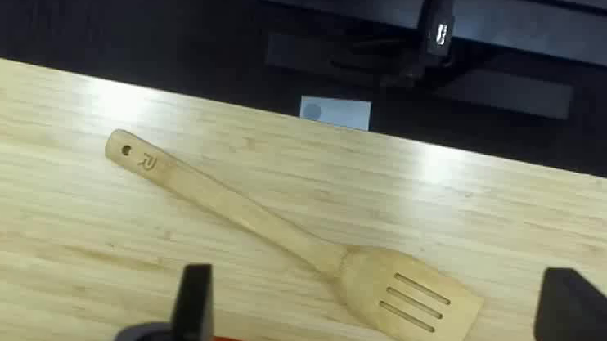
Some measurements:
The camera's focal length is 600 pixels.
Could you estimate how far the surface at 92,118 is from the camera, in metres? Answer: roughly 0.446 metres
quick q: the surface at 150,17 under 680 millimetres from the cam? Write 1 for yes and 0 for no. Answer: 0
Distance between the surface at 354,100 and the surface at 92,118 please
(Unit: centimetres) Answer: roughly 90.9 centimetres
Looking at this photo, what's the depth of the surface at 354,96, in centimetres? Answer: roughly 130.6 centimetres
